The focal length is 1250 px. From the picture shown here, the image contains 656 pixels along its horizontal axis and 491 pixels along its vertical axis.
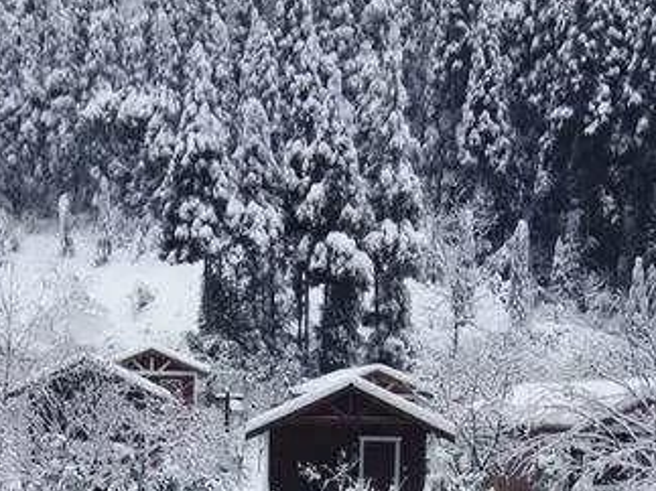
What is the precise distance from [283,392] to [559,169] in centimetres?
2022

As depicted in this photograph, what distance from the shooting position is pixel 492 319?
174 ft

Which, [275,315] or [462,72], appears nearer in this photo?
[275,315]

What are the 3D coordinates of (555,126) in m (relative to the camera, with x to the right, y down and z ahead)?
(10.50, -5.48, 57.44)

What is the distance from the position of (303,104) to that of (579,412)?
3232 cm

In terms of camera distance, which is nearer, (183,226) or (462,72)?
(183,226)

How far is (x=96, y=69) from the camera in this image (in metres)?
61.4

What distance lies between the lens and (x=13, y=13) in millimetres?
64511

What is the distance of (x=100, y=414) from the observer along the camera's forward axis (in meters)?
31.5

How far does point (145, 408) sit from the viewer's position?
109 feet

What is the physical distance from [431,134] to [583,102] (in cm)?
789

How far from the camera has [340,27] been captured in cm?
5866

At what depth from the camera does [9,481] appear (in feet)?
98.6

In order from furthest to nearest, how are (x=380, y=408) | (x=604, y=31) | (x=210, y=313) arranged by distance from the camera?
(x=604, y=31), (x=210, y=313), (x=380, y=408)

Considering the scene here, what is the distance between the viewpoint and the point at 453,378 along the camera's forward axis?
35.1 meters

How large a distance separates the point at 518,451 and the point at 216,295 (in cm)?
2882

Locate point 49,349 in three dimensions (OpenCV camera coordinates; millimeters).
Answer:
(-8509, 3204, 38391)

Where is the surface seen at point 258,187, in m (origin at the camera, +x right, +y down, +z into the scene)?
(-2.71, -2.27, 49.18)

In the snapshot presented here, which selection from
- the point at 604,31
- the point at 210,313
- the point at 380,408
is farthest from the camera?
the point at 604,31

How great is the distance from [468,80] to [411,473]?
33.4 meters

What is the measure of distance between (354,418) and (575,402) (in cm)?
893

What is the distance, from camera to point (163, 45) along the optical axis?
188 ft

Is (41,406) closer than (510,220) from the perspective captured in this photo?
Yes
